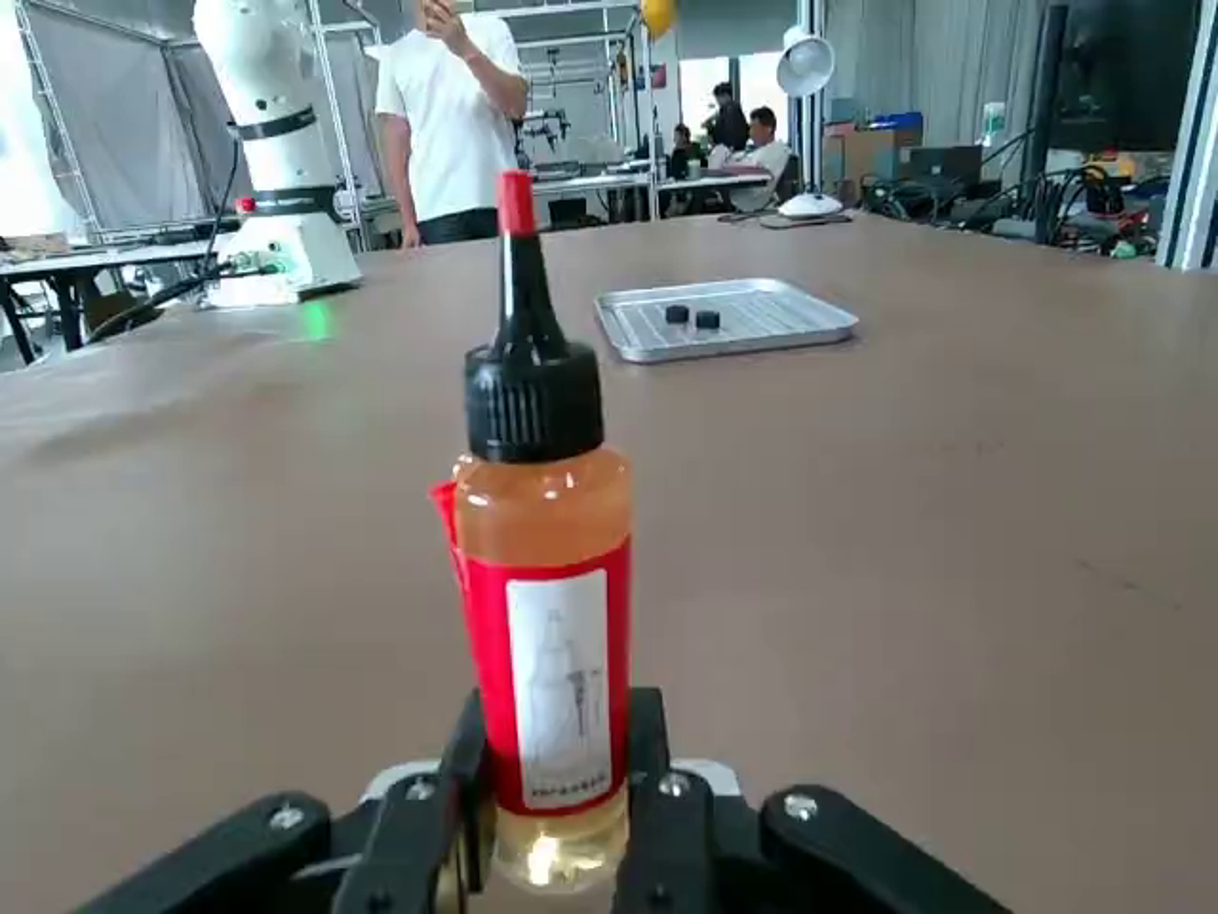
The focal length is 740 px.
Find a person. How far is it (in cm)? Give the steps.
Position in the image: (451, 115)
Edges: (377, 124), (512, 124)
Apparent size = 512 − 377 = 135 px
Physical size ≈ 45.5 cm
Depth = focal length × physical size ÷ apparent size = 740 × 45.5 ÷ 135 = 249.4 cm
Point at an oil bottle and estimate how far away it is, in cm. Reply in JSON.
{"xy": [543, 610], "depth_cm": 11.6}
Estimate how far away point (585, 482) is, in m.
0.115
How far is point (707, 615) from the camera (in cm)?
25.5
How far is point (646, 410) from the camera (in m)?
0.464
